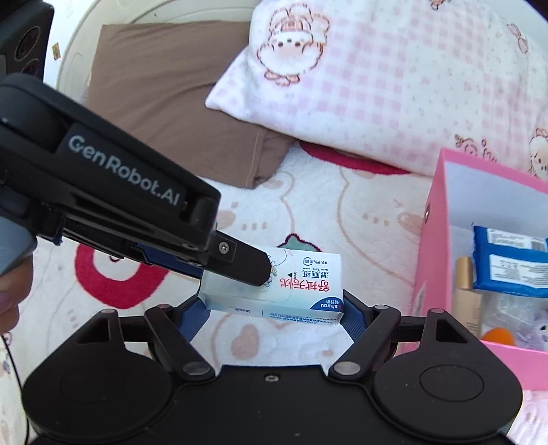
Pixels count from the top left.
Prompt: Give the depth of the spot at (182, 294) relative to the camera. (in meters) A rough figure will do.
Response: I'd say 0.28 m.

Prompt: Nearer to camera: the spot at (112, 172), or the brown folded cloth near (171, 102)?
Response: It's the spot at (112, 172).

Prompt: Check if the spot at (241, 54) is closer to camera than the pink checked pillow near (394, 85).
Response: Nope

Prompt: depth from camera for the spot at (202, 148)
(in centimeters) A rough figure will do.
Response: Around 40 cm.

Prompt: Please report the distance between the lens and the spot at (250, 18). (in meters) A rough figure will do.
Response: Depth: 0.41 m.

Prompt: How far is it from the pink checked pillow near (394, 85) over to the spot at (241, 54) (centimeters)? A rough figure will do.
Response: That's roughly 25 cm.

